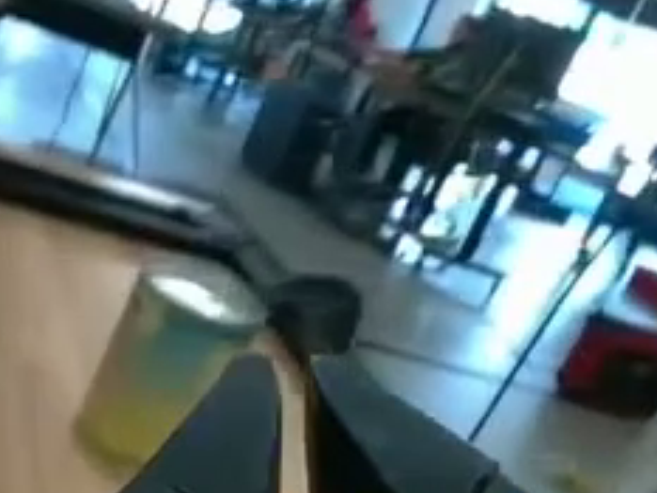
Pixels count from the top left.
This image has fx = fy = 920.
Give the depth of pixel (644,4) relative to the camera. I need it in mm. About 4738 mm
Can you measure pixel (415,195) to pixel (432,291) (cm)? About 43.4 cm
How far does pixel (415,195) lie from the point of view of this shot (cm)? About 418.4 cm
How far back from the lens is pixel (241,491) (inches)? About 2.8 in
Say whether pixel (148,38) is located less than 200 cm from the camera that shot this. Yes
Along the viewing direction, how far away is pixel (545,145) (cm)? About 390.8 cm
